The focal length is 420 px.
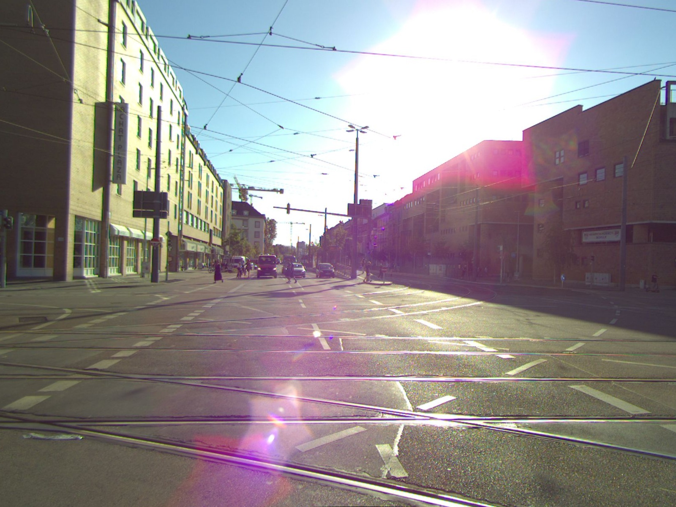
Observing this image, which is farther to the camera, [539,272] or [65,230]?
[539,272]

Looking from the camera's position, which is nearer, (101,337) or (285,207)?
(101,337)

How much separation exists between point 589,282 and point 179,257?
51823mm

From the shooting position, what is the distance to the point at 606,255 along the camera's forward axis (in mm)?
44528

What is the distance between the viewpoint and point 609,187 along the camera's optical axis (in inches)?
1751

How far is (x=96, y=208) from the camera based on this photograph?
29976 millimetres

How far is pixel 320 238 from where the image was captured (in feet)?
229

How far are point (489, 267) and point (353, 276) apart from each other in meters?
36.9

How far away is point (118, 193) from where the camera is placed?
111ft

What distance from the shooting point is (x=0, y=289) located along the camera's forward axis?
69.0 feet

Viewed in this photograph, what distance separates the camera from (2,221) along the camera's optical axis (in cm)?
2139

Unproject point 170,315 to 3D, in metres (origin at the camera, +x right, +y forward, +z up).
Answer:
(-4.60, 11.82, -1.65)

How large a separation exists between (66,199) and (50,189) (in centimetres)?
99

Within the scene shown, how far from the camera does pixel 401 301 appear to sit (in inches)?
658

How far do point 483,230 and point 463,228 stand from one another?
5.84m

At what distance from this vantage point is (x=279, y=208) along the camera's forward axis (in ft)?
114

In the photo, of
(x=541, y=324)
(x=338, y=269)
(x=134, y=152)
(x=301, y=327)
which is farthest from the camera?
(x=338, y=269)

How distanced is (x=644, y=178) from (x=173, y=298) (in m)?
45.2

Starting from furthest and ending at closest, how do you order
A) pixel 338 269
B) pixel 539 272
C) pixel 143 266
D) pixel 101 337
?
pixel 539 272 > pixel 338 269 > pixel 143 266 > pixel 101 337

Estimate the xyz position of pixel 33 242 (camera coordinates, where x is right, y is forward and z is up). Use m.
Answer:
(-18.26, 26.28, 0.64)

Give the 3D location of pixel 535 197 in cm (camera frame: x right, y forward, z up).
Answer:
(2760, 5639, 746)

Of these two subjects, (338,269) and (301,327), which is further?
(338,269)

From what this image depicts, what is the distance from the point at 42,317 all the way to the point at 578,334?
1319cm
